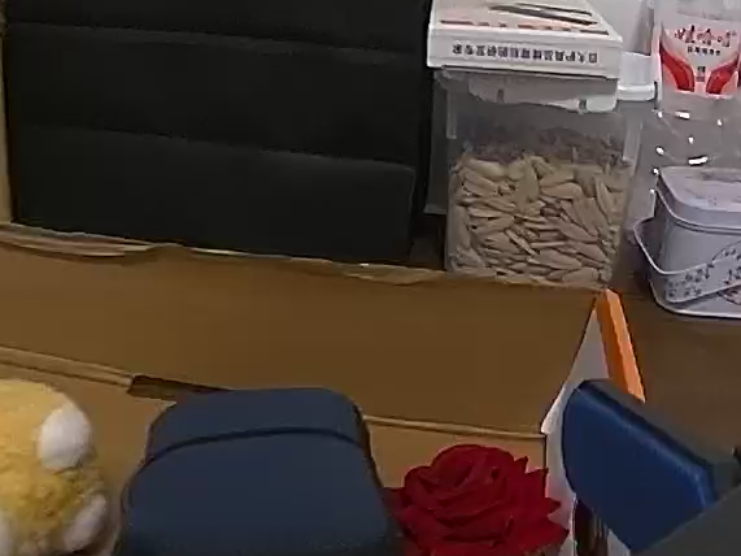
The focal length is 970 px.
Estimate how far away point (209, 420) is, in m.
0.29
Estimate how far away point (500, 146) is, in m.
0.50
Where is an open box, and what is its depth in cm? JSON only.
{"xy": [251, 325], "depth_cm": 38.6}
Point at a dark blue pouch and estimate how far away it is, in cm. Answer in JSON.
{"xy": [257, 500], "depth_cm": 22.7}
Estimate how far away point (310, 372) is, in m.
0.39
